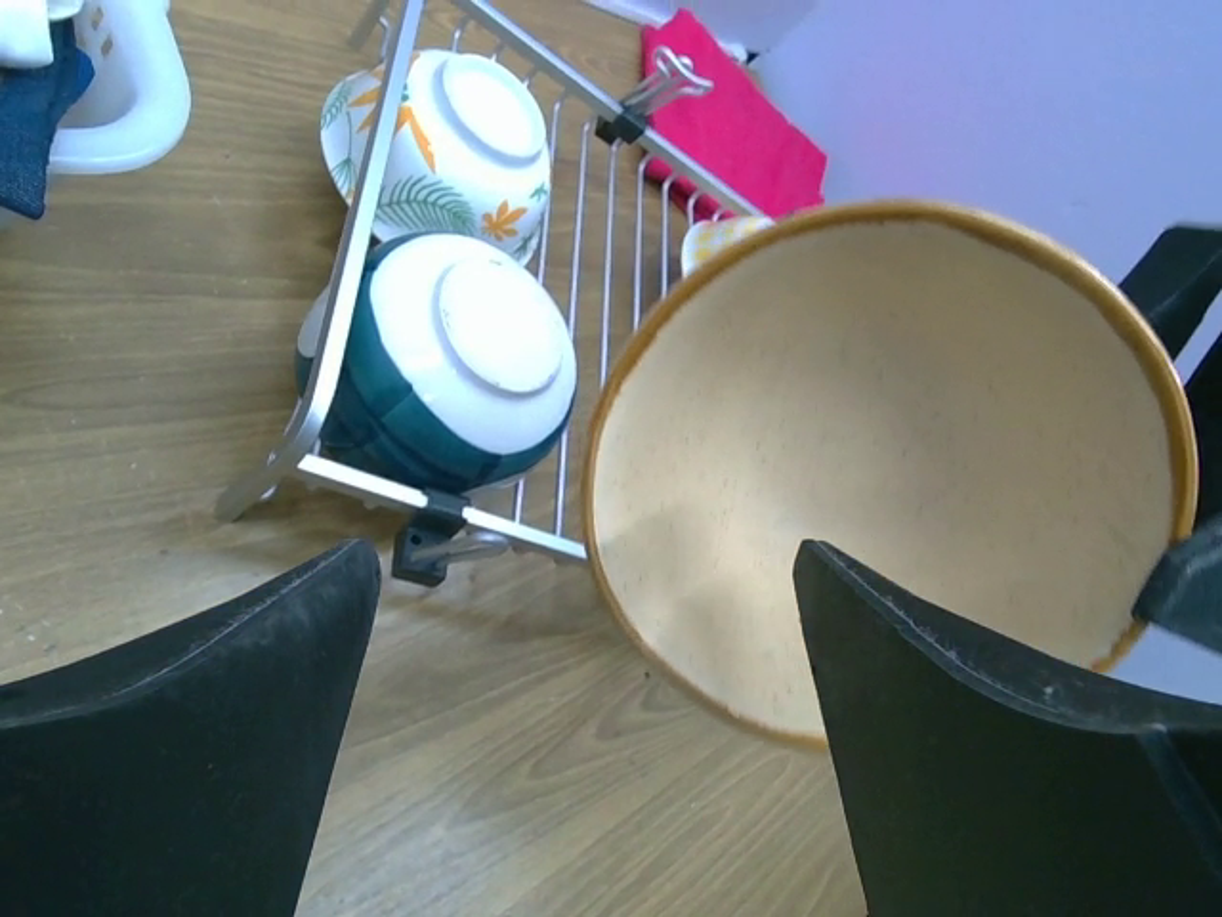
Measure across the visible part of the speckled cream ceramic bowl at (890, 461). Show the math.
Real size ~ 10.9 cm
Opposite edges: (589, 543), (1177, 379)
Size in pixels = sqrt((1177 - 589)**2 + (543 - 379)**2) = 610 px
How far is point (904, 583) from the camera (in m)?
0.156
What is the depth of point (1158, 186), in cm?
61.1
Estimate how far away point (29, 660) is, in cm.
24.6
